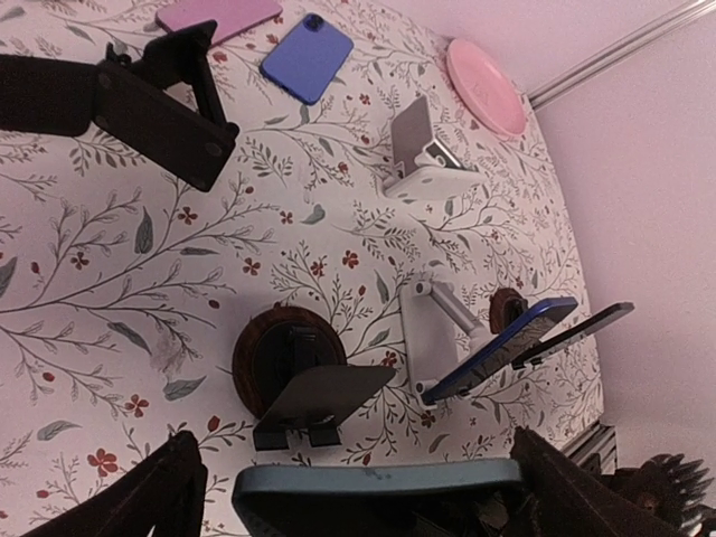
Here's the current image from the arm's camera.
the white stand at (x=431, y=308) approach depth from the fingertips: 253 millimetres
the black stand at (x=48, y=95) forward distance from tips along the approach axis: 181 millimetres
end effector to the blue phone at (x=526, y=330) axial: 146 millimetres
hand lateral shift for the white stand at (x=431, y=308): Right 74 millimetres
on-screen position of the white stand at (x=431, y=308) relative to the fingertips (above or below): Above
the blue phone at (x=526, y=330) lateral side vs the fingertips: Right
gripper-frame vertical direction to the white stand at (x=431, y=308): Down
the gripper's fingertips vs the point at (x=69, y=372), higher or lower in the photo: Lower
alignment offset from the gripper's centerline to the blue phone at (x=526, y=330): Right 123 millimetres; down 66 millimetres
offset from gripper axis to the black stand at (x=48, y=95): Left 237 millimetres; up 114 millimetres
